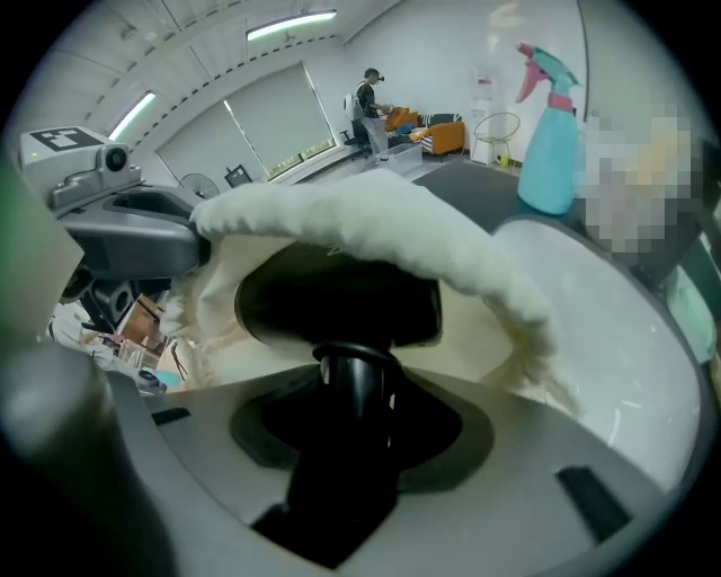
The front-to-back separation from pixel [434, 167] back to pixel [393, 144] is 0.41m.
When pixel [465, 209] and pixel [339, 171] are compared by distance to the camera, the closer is pixel [465, 209].
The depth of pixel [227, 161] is 2.44m.
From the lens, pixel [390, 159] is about 1.95m away.
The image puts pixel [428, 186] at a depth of 0.26m.
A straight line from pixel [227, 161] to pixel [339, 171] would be 2.38m long.
